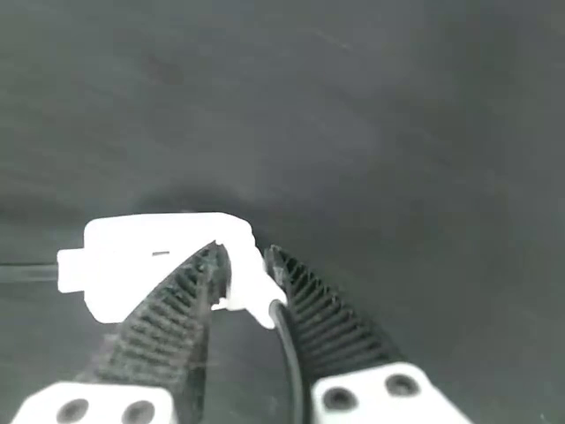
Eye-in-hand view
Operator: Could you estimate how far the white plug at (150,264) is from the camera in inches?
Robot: 5.2
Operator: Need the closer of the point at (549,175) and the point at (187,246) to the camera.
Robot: point at (187,246)
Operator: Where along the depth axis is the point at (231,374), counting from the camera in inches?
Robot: 6.0
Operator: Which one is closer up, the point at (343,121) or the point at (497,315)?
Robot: point at (343,121)
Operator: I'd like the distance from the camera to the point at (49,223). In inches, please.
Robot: 5.1
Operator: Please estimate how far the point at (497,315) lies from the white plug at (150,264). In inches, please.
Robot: 5.7
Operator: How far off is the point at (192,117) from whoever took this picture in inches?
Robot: 5.2
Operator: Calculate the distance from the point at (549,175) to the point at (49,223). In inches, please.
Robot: 7.4
